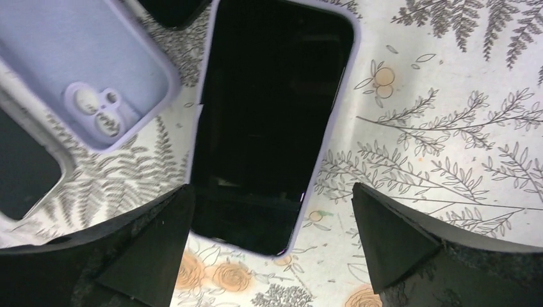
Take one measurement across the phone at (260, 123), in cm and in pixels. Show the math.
Actual span ≈ 7.2 cm
Edges: (199, 114), (329, 134)
Span in the image = sqrt((329 - 199)^2 + (134 - 114)^2) = 132 px
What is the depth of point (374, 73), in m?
0.148
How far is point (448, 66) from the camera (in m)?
0.143
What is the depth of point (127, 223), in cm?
9.1
